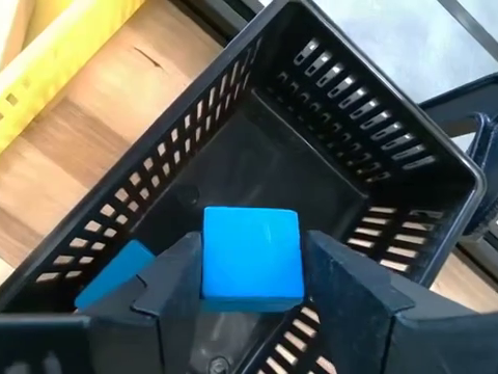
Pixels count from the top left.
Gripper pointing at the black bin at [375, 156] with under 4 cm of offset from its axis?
No.
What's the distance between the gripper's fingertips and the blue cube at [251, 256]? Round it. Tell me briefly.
It's 1 cm.
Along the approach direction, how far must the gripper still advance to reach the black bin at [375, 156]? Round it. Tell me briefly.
The black bin at [375, 156] is 6 cm ahead.
